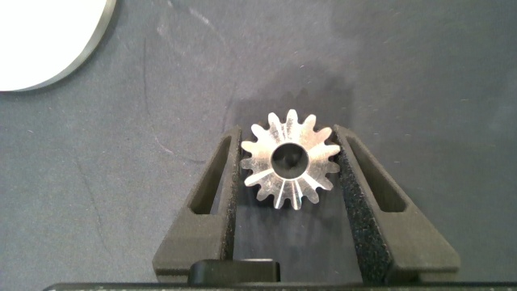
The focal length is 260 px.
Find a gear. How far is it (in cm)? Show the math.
Position in the image: (289, 164)
Endpoints: (288, 198), (292, 109)
Span in the image = sqrt((292 - 288)**2 + (198 - 109)**2) = 89 px
Actual span ~ 3.9 cm
Distance = focal length * actual span / span in the image = 260 * 3.9 / 89 = 11.4 cm
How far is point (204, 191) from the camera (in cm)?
8.6
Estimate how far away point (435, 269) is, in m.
0.06
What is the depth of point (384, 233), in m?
0.07
